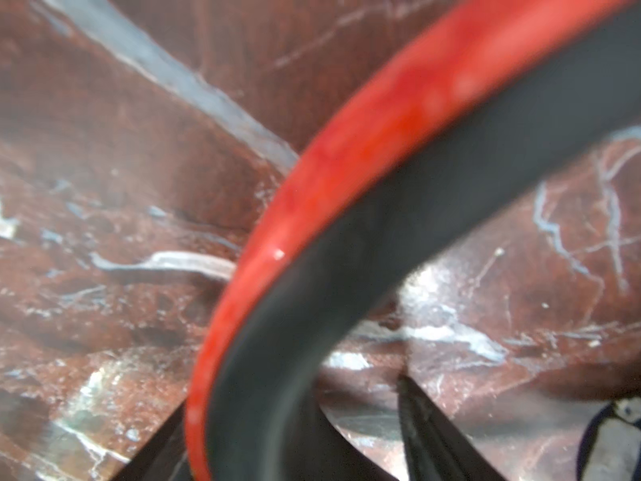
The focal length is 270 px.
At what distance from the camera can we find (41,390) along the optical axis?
91 mm

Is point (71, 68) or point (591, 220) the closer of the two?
point (71, 68)

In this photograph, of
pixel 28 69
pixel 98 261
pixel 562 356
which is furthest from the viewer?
pixel 562 356

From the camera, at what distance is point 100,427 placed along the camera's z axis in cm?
10.5

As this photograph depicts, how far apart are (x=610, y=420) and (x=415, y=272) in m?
0.110

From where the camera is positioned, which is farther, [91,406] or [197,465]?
[91,406]

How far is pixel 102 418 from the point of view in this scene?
0.101 m

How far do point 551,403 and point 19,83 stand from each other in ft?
0.595

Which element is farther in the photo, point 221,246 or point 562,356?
point 562,356

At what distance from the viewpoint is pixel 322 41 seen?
0.157ft

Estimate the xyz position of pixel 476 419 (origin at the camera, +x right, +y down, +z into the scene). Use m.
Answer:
(0.063, 0.068, 0.114)

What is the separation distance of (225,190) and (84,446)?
13.4 cm

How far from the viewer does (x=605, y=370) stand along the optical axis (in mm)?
102

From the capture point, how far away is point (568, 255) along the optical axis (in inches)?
2.97

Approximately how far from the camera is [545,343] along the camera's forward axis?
9.3cm

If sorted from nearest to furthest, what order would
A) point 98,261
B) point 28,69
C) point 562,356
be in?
1. point 28,69
2. point 98,261
3. point 562,356

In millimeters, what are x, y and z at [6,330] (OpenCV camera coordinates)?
(-96, 25, 76)

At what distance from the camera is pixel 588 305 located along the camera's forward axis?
0.279 feet

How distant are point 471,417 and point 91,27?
15.9 centimetres

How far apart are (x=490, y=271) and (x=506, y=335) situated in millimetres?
27

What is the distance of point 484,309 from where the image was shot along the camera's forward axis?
3.29 inches

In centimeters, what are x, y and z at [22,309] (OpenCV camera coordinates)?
(-8.6, 1.9, 7.3)

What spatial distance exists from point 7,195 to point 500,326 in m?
0.135
